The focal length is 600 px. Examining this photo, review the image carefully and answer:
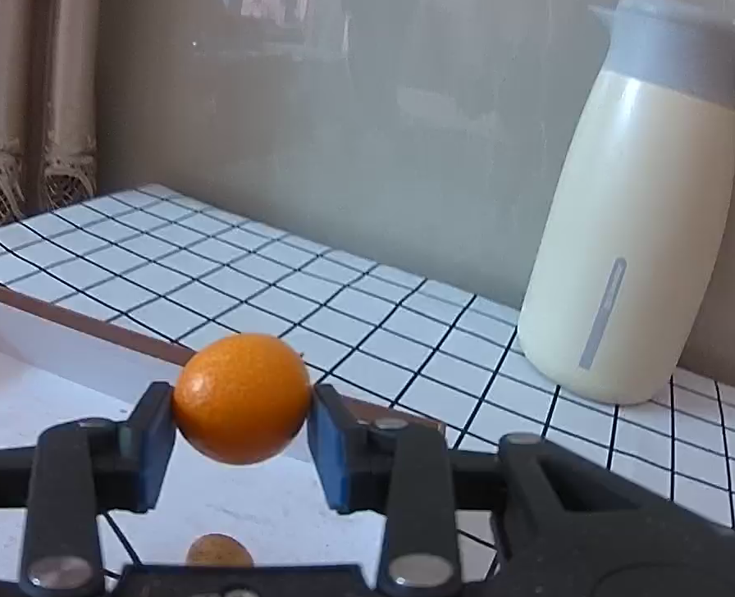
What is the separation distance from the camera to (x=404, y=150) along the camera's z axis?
56.3 cm

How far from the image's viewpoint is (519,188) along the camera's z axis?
0.531 metres

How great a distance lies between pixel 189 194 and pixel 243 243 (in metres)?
0.161

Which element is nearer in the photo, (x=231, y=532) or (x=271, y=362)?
(x=271, y=362)

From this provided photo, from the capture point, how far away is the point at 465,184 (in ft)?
1.808

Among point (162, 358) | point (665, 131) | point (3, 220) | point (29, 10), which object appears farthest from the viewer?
point (3, 220)

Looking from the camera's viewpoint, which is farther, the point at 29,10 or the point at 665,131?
the point at 29,10

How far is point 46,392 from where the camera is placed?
0.309 metres

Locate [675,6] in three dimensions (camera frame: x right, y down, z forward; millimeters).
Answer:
(209, -178, 328)

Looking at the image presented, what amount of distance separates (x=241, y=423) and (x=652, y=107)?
344 mm

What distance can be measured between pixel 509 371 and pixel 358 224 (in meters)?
0.235

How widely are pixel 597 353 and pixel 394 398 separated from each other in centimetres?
14.6

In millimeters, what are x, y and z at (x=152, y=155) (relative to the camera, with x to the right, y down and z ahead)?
(-254, -171, 686)

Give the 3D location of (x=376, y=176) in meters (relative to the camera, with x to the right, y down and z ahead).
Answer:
(0.010, -0.116, 0.583)

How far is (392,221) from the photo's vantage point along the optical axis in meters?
0.590

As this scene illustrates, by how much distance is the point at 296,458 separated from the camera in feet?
1.029

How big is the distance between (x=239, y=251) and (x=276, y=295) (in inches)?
3.38

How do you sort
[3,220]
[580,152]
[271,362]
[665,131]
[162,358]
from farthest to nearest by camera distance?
[3,220] > [580,152] > [665,131] > [162,358] > [271,362]

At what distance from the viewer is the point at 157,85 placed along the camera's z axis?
25.66 inches

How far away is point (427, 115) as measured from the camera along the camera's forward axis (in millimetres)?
544

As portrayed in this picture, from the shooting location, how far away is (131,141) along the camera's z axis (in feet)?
2.267

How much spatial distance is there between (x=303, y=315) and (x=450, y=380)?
12.4 centimetres

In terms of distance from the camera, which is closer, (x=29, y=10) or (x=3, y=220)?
(x=29, y=10)
